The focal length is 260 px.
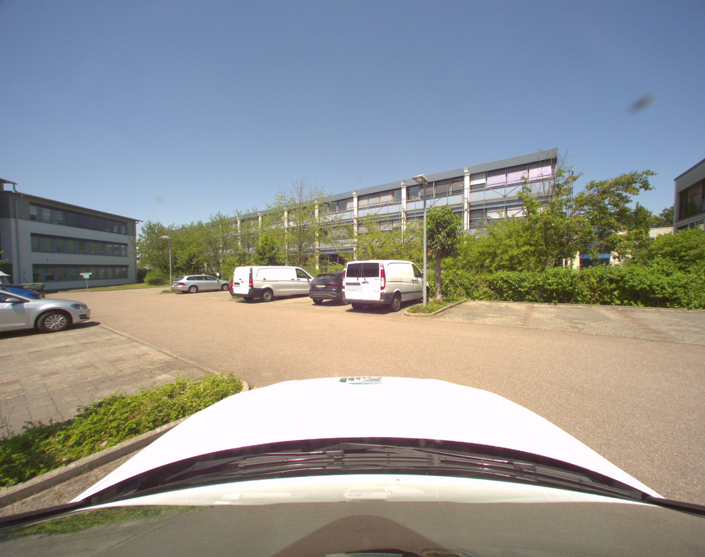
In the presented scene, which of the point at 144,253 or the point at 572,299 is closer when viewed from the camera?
the point at 572,299

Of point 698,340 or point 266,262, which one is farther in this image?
point 266,262

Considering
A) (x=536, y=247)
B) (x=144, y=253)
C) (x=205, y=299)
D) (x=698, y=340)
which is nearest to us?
(x=698, y=340)

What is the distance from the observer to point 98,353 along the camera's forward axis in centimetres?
543

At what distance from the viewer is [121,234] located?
38978 millimetres

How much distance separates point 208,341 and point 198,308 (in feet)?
23.0

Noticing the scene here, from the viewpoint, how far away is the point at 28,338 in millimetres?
7056

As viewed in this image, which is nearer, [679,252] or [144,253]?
[679,252]

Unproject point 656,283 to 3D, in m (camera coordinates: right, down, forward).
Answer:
(9.94, 0.21, 8.76)

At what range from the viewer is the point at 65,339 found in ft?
22.3

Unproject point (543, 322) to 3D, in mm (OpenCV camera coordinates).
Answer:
(5124, 1230, 7282)

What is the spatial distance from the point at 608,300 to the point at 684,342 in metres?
5.40

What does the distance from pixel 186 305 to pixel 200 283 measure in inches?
359

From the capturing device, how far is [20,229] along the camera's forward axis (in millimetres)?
26575

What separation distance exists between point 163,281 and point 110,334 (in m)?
32.2

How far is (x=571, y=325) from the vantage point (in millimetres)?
6695

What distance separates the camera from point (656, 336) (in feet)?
18.1

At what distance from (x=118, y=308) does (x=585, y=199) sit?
22.5 meters

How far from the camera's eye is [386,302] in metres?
9.19

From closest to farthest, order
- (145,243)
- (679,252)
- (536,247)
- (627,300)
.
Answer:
1. (627,300)
2. (536,247)
3. (679,252)
4. (145,243)

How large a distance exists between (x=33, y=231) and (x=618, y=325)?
46.1 m

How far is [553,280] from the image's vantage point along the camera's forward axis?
10.3 meters

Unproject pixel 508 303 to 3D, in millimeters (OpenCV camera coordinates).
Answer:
(6314, 1101, 11055)
